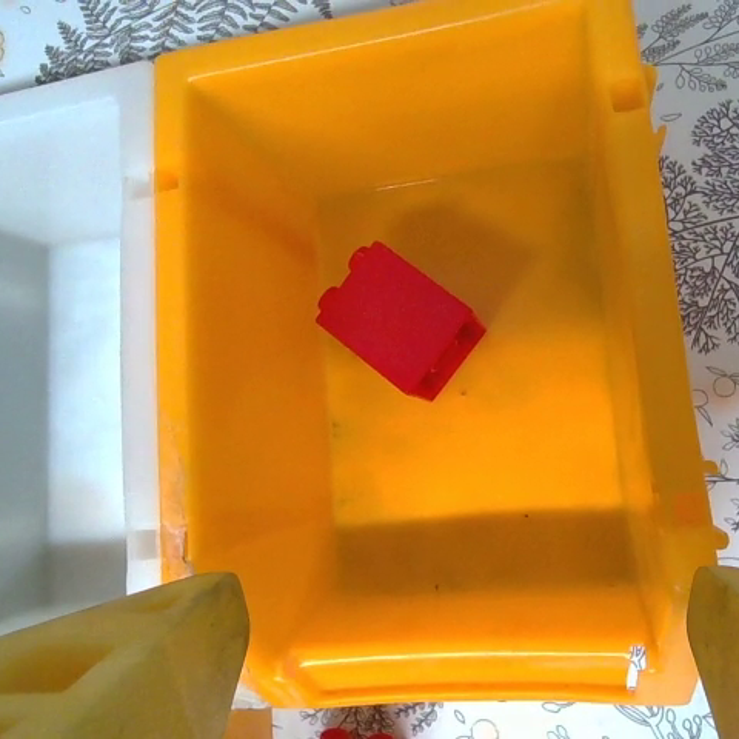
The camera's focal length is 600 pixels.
(1) Which half of the photo should I crop off to remove the part of the orange bin at (491, 539), left or right?
Solution: Right.
(2) Which edge of the photo, left or right, is the orange bin at (491, 539) nearer to?
Solution: Right.
